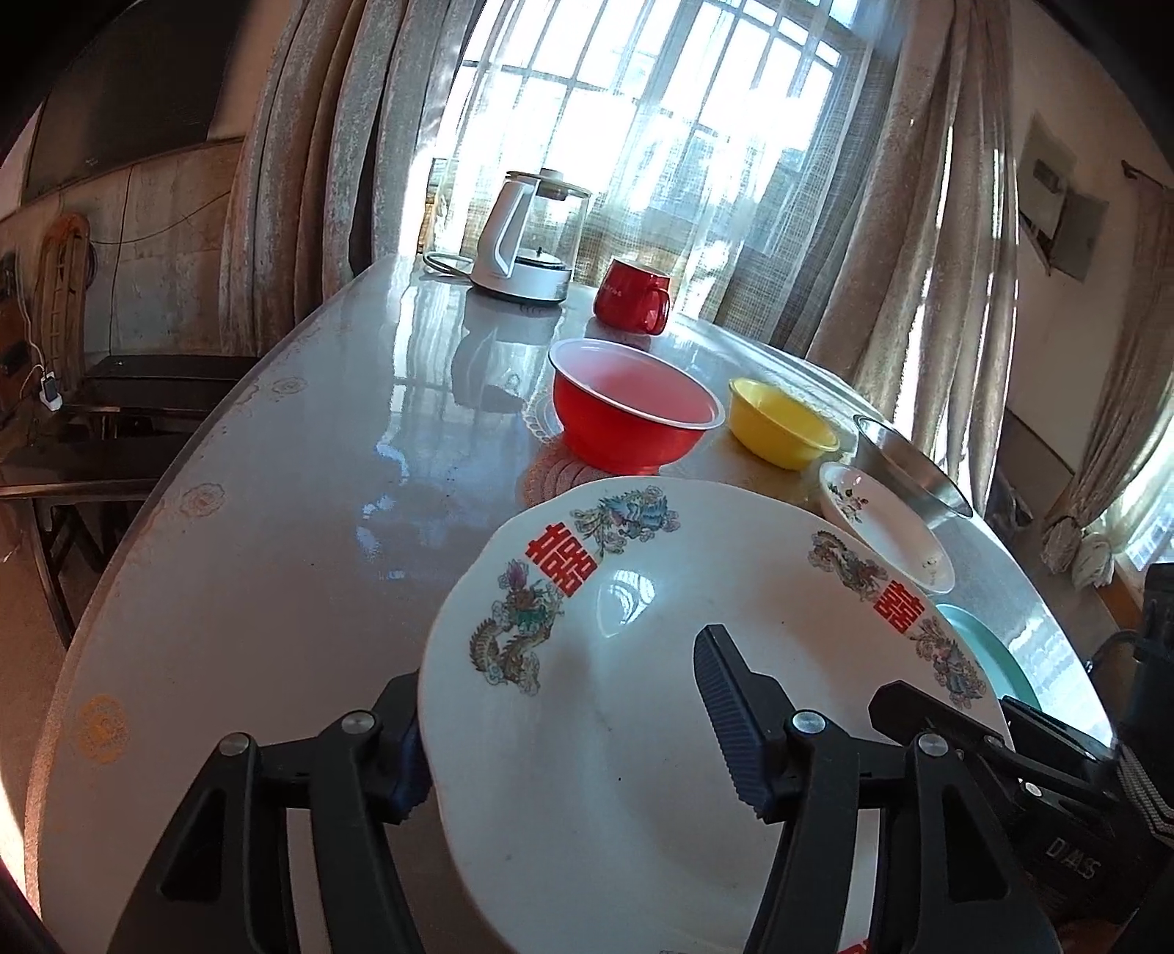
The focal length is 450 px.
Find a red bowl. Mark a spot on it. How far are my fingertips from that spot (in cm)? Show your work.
Where the fingertips would meet: at (582, 628), depth: about 13.1 cm
Red bowl: at (633, 412), depth: about 22.8 cm
Ahead = object depth - fingertip depth = 22.8 - 13.1 = 9.7 cm
Right of the fingertips: about 2.6 cm
Down from the fingertips: about -8.6 cm
Distance = sqrt(ahead^2 + right^2 + down^2) = sqrt(9.7^2 + 2.6^2 + (-8.6)^2) = 13.2 cm
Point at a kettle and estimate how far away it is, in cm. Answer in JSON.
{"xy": [527, 269], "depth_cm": 48.6}
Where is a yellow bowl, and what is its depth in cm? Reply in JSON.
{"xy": [776, 428], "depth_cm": 33.4}
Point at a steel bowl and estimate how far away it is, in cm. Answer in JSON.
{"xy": [910, 481], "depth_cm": 33.5}
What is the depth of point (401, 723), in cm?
7.5
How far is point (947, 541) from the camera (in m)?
0.393
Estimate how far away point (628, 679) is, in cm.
13.3
